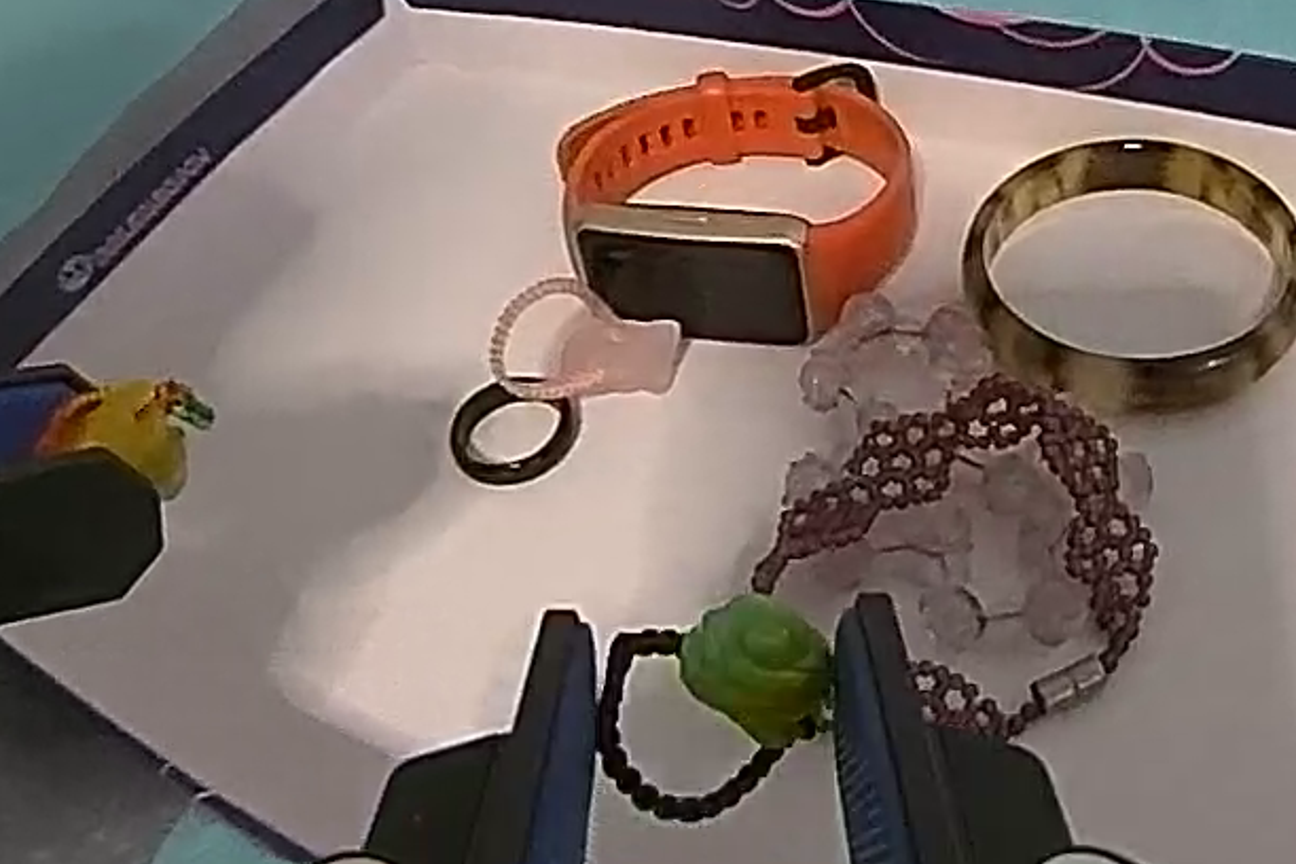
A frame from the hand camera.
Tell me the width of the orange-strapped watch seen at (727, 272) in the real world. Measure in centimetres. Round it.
6
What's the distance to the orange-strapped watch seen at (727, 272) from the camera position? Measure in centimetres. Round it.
22
